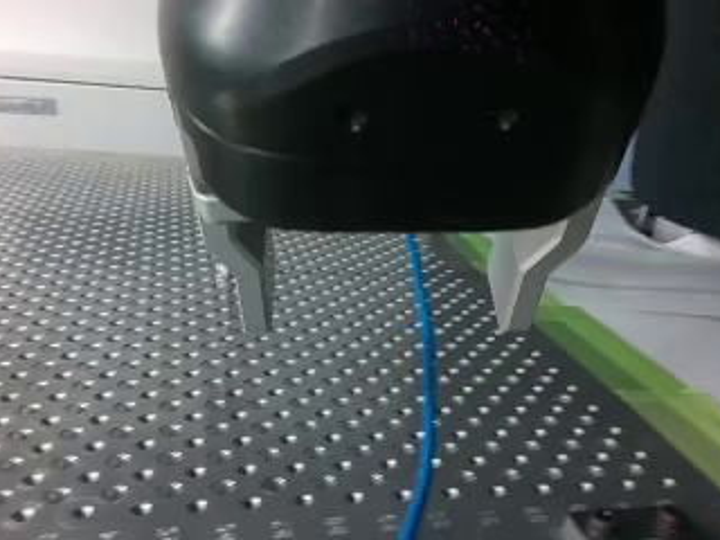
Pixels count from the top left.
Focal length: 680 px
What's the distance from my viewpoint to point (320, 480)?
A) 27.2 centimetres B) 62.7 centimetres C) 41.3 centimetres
A
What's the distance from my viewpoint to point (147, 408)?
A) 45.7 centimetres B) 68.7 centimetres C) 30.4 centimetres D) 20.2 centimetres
C
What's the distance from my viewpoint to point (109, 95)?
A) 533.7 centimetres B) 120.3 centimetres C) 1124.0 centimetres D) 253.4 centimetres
B
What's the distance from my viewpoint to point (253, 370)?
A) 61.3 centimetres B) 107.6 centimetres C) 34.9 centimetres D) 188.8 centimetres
C
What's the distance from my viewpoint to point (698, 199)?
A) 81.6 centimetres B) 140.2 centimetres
A
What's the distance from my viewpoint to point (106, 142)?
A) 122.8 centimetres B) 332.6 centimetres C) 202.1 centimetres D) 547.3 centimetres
A
